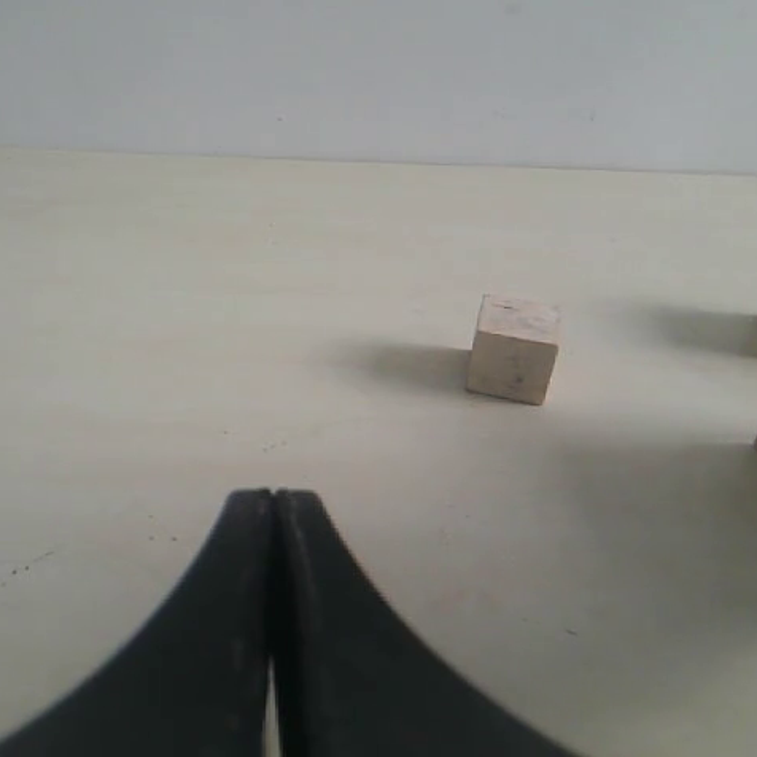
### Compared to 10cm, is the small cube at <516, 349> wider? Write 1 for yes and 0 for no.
0

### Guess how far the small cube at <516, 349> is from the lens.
15.5in

